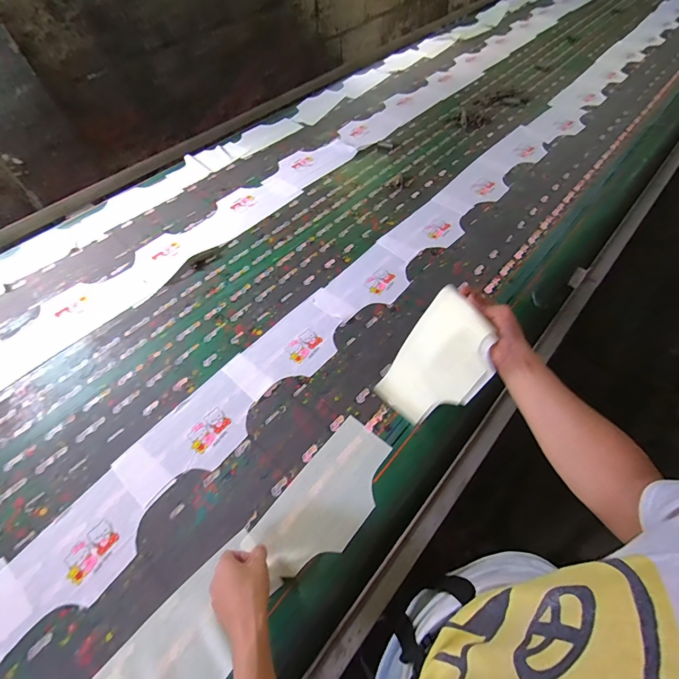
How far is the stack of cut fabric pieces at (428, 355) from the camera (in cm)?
58.9
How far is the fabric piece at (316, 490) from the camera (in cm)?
60.3
